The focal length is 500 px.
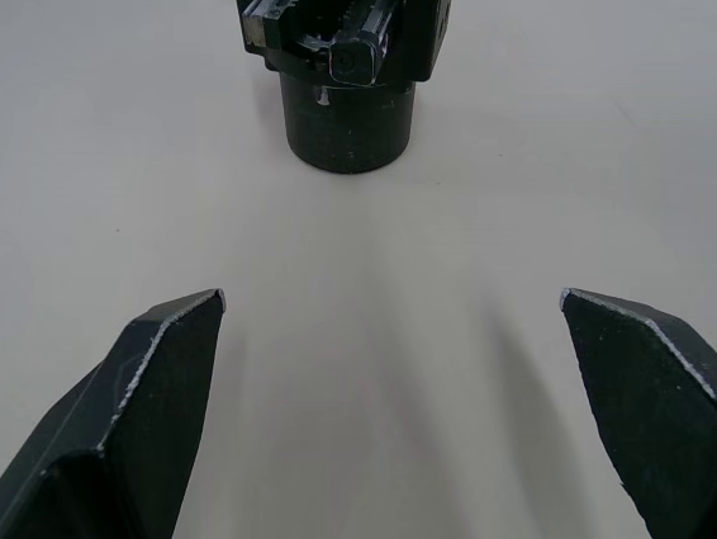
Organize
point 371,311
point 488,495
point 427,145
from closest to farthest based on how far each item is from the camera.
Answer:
point 488,495 < point 371,311 < point 427,145

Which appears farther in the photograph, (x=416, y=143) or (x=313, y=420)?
(x=416, y=143)

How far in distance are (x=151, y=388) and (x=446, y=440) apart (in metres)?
0.079

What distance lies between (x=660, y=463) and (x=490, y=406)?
6.0cm

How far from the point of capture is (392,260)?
157 mm

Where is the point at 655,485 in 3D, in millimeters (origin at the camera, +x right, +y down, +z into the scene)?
(43, 31, 71)

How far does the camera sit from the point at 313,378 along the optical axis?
13.1 cm

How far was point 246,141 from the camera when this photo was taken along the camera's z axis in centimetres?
19.7

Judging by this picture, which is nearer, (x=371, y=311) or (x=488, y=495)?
(x=488, y=495)

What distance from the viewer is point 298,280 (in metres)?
0.153

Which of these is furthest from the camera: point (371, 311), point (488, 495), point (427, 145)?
point (427, 145)

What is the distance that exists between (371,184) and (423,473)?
101 mm

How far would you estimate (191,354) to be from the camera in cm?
8.3

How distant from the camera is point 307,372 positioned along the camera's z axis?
133 millimetres

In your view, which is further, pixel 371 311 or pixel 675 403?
pixel 371 311

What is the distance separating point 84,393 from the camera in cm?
6.3

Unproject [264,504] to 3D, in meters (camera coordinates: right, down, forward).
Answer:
(-0.020, 0.051, 0.106)

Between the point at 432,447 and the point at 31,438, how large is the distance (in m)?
0.088

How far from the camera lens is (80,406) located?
62 millimetres

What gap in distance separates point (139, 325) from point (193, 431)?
21 mm

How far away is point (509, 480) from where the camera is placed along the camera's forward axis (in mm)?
117

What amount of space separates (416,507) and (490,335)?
51 mm

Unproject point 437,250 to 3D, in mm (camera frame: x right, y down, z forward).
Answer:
(25, -6, 159)
